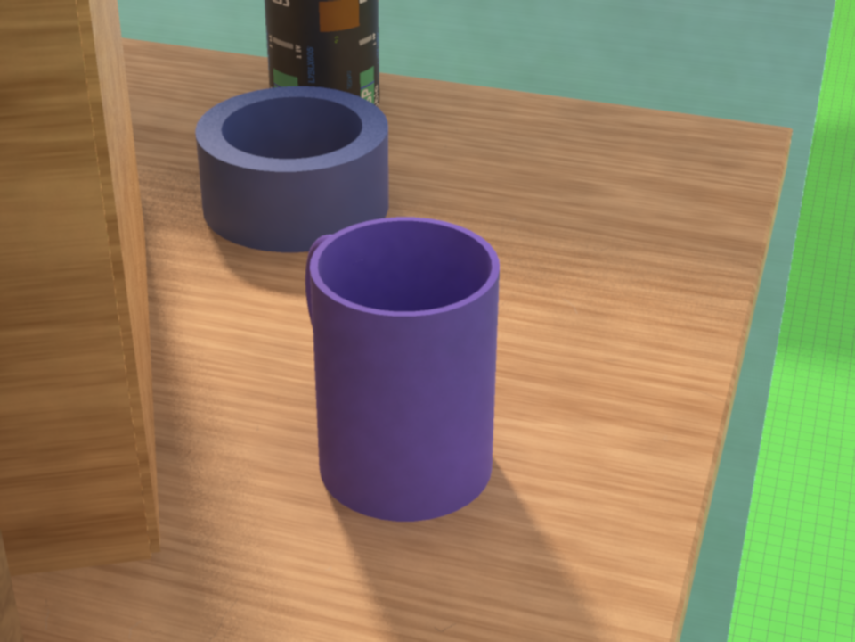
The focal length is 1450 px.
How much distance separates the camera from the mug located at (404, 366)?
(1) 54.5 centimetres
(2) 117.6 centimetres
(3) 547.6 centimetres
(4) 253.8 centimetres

1

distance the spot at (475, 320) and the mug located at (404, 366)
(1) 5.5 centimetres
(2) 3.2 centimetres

2

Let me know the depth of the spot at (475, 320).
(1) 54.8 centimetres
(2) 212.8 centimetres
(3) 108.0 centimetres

1

